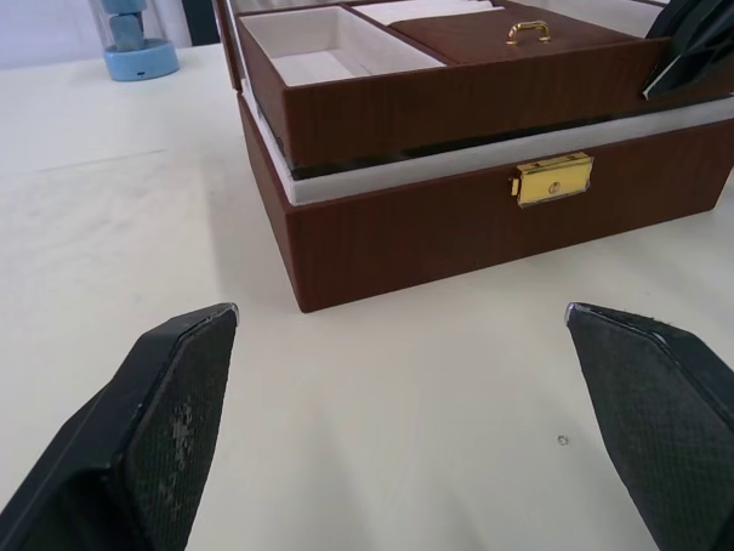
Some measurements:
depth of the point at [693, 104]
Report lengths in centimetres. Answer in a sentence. The estimated depth of the point at [693, 104] from the camera is 21.6 cm.
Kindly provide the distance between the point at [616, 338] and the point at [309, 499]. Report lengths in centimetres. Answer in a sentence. The real-world distance between the point at [616, 338] and the point at [309, 499] is approximately 9.9 cm.
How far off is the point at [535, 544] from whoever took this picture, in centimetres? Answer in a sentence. In camera coordinates, the point at [535, 544] has a depth of 12.5 cm.
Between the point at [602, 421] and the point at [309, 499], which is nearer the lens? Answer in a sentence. Weighing the point at [309, 499] against the point at [602, 421] for camera distance, the nearer is the point at [602, 421].
